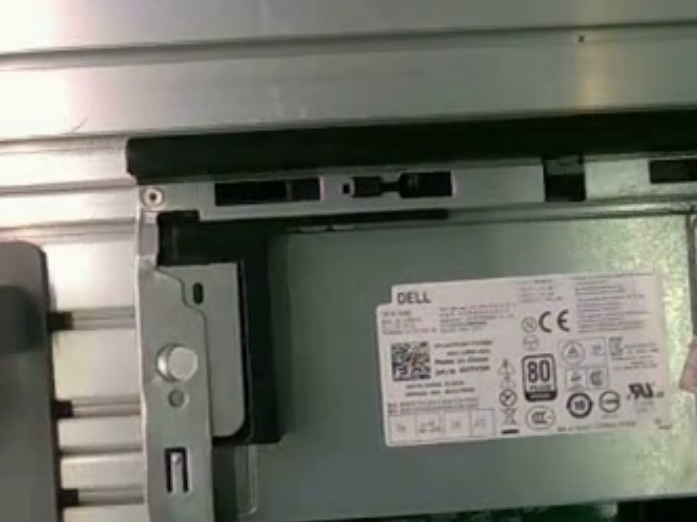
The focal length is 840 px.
Q1. Is the spot at (270,171) or is the spot at (125,487) the farther one from the camera?
A1. spot at (125,487)

Q2. which one is more distant the spot at (620,447) or the spot at (148,110)
A2. spot at (148,110)

Q3. depth from camera for the spot at (415,466)
[inches] A rough figure will do. Digits only.
A3. 9

Q4. What depth would a depth sensor at the camera report for the spot at (205,259)? [inches] A rough figure will do. Digits only.
A4. 8

Q5. Where along the depth axis is the spot at (584,314), counting from the camera? [inches] A rough figure will do. Digits only.
A5. 9

Q6. how far away is the spot at (620,447) from the spot at (148,110)
[inches] A rough figure will do. Digits only.
A6. 10

